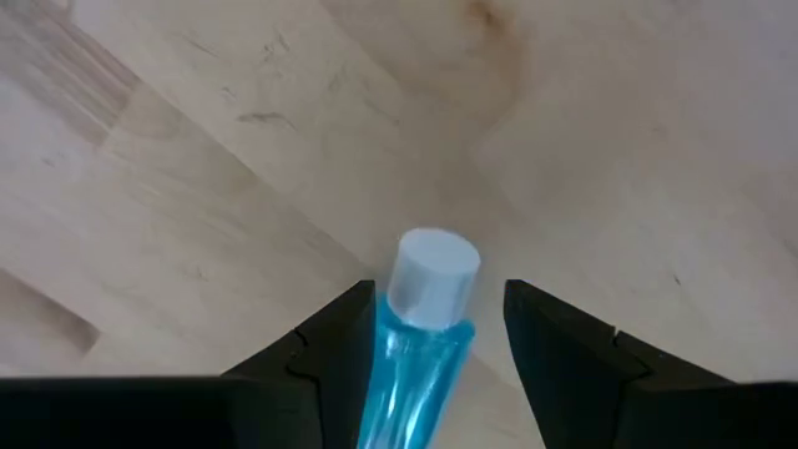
(1) What's the left-right and up-down distance between where the gripper is pointing and the blue tube @ (429, 311)?
Solution: Left: 0.001 m, then down: 0.014 m
(2) Along the approach axis only, how far from the fingertips to the blue tube @ (429, 311)?
Solution: About 0.014 m
